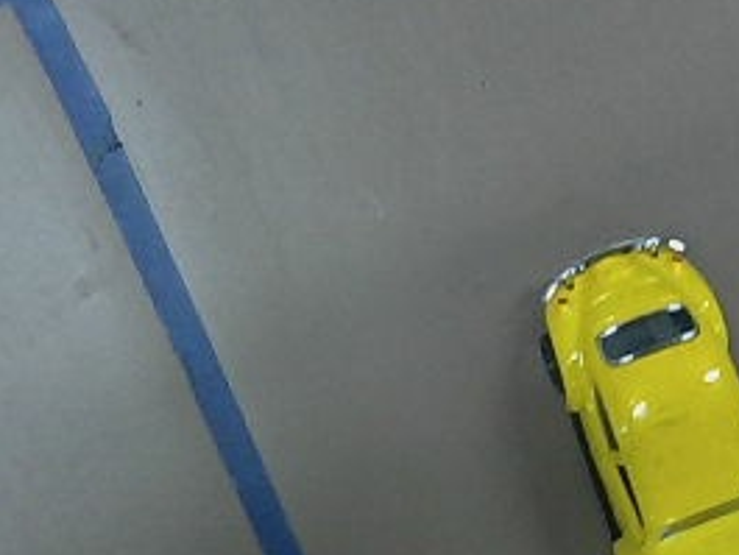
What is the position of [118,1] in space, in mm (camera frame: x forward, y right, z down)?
(357, -66, -73)

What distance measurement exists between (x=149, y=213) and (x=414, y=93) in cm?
7.9

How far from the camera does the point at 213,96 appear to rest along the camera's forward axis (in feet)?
1.172

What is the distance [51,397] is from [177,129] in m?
0.080

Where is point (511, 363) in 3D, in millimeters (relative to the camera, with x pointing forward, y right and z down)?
(358, 40, 24)

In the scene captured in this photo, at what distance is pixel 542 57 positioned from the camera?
35.5 centimetres

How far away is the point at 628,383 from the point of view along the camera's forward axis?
32.5cm

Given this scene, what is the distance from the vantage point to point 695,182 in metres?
0.356

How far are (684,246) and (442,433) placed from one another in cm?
8.6

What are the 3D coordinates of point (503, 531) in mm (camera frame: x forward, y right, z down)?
(360, 38, 72)

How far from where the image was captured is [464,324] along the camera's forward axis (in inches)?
14.10

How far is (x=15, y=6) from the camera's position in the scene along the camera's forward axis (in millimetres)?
358

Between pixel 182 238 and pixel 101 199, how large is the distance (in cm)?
2.4

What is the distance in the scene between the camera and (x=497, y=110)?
14.02 inches

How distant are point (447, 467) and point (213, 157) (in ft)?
0.349

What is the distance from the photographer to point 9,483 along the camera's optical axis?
0.361 m

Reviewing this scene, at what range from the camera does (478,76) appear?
0.356 m

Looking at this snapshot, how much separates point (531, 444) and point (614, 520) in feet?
0.106
